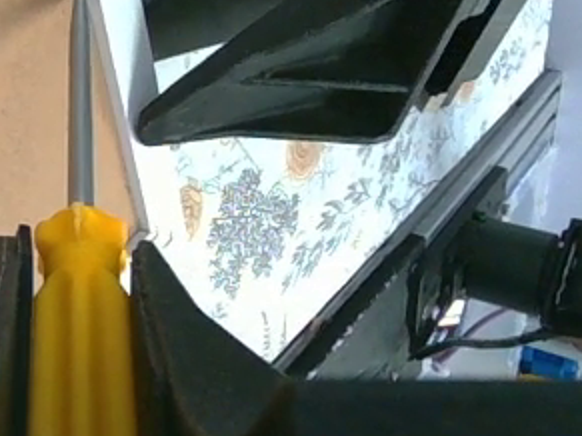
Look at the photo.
point <165, 237> camera depth (cm)	31
point <215, 65> / point <159, 131> distance (cm)	3
point <231, 241> depth (from camera) (cm)	38
far object point <125, 261> vs point <159, 131>	point <159, 131>
